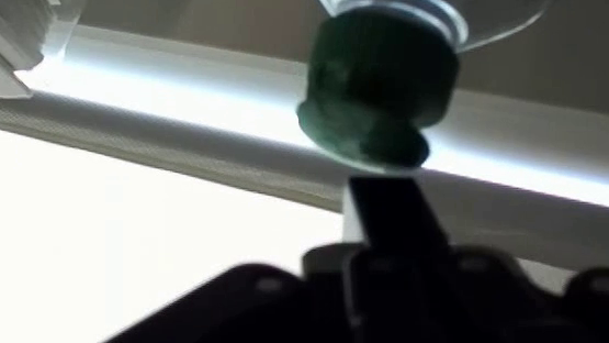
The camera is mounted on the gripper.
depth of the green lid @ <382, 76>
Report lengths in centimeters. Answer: It's 15.4 centimeters away.
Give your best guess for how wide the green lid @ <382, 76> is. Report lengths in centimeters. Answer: That'd be about 2.8 centimeters.
